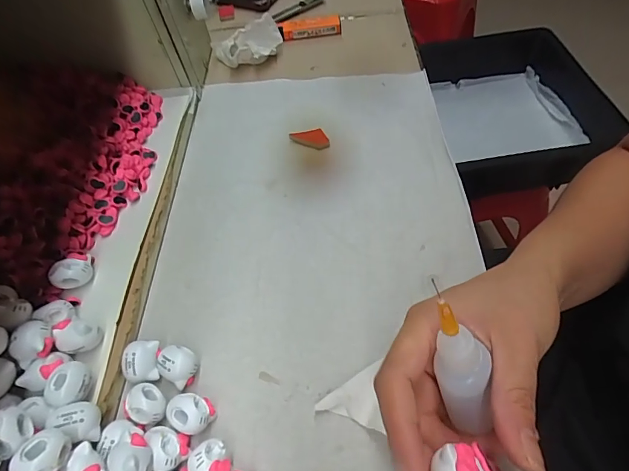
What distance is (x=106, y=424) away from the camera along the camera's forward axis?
24.1cm

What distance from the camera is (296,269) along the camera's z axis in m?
0.30

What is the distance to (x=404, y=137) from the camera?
0.37 m

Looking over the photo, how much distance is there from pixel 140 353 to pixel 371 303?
6.03 inches

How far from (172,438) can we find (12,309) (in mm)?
125

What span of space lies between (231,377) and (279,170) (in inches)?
7.08

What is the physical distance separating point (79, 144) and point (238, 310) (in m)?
0.20

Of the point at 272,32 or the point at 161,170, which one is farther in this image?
the point at 272,32

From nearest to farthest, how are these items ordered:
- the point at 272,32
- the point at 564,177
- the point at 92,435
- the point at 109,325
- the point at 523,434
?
the point at 523,434
the point at 92,435
the point at 109,325
the point at 272,32
the point at 564,177

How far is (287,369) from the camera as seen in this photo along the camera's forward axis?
0.865ft

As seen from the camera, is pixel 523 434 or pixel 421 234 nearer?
pixel 523 434

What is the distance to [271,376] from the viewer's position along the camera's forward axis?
0.26m

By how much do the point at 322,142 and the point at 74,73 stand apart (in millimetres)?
238

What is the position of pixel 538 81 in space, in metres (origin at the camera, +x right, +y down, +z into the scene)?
(0.405, -0.277, 0.721)

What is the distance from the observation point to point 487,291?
0.622ft

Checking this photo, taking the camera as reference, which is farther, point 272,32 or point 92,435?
point 272,32

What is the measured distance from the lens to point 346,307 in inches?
11.10

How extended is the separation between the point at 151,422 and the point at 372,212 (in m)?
0.21

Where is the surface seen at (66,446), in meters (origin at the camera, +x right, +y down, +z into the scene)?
(-0.127, 0.108, 0.212)

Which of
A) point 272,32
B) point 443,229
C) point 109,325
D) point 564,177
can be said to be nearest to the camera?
point 109,325

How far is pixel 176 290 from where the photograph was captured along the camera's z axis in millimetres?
307

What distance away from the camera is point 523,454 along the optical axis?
139mm

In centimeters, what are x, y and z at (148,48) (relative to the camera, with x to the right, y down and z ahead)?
(-15.3, -17.2, 38.9)
